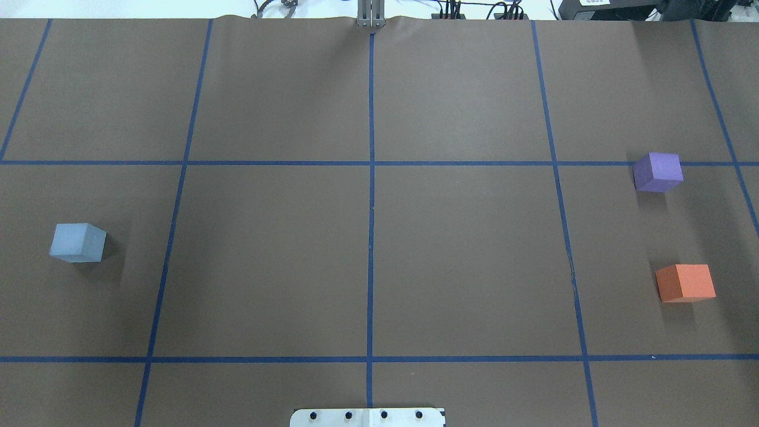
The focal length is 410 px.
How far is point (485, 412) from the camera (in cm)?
73.1
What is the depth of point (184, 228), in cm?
84.4
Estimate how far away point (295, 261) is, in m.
0.823
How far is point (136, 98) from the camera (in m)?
0.945
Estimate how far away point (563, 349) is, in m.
0.767
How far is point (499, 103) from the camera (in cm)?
96.3
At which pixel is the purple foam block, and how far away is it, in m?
(652, 172), 0.838 m
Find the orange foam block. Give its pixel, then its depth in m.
(676, 283), 0.764 m
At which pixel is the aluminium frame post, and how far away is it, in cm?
(370, 13), 98.6 cm
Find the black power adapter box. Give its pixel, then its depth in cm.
(570, 10), 114.1 cm
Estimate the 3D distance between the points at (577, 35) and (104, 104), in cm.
113.5
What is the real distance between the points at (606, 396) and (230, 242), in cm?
75.9
